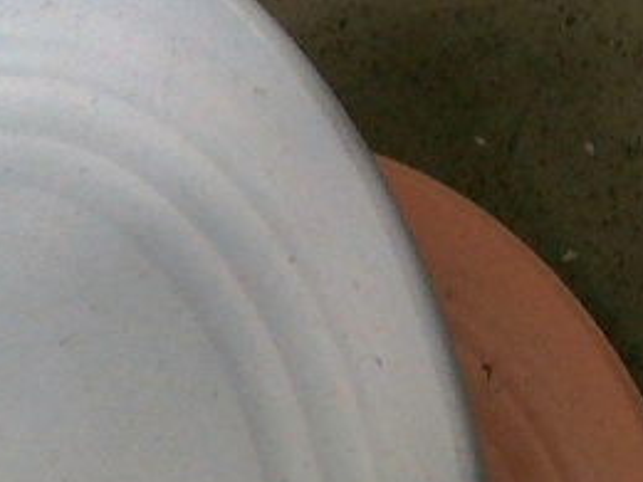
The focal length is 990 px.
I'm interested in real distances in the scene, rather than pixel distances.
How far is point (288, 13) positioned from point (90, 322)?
147 millimetres

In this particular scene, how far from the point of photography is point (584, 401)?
154mm

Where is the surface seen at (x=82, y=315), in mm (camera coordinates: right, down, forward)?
(-35, 11, 147)

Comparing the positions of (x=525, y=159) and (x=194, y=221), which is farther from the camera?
(x=525, y=159)

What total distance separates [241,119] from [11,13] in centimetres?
5.0

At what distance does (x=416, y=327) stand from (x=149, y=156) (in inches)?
2.58

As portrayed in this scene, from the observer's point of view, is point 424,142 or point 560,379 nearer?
point 560,379

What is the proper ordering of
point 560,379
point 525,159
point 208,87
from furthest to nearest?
point 525,159 > point 560,379 > point 208,87

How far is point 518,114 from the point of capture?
0.224 meters

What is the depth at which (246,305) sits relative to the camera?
0.133 metres

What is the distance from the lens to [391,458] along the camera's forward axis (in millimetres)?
114

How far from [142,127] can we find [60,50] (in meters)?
0.020

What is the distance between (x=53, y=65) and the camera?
15.7cm

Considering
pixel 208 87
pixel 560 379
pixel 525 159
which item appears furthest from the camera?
pixel 525 159

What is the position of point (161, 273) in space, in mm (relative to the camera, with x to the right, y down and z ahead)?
(-23, 5, 142)

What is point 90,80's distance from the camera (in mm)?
153

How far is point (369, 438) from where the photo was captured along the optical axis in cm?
11.8

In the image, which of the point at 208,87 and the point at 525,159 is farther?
the point at 525,159

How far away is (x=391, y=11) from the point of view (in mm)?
254

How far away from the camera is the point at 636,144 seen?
20.7 centimetres

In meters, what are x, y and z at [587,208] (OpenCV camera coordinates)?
(0.056, -0.007, 0.207)

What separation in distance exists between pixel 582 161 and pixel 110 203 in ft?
0.353
